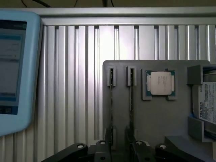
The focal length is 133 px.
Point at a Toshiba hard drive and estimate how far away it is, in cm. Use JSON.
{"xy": [207, 104], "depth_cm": 20.6}
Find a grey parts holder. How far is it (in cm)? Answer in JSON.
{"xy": [152, 114], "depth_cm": 25.2}
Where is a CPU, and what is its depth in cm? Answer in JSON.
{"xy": [160, 83], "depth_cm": 24.0}
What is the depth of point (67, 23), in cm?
26.5
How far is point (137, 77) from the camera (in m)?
0.254
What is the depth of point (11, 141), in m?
0.260
